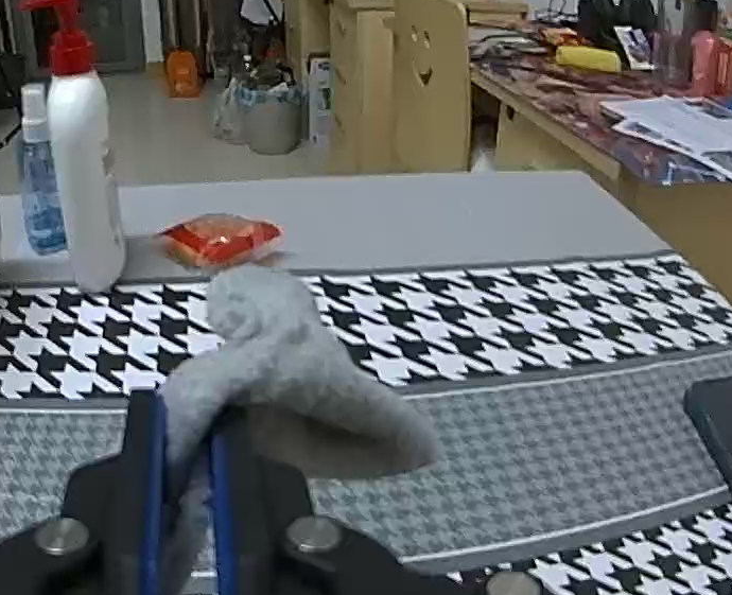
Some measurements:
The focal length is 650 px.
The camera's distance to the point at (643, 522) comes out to 0.272 m.
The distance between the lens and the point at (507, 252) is 0.470 m.
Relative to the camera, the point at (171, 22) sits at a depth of 3.200 m.
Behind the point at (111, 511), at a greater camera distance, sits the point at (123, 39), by 3.263 m.
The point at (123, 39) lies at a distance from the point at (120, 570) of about 3.845 m.
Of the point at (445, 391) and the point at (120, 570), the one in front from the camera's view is the point at (120, 570).
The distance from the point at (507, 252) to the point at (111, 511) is 0.419 m.
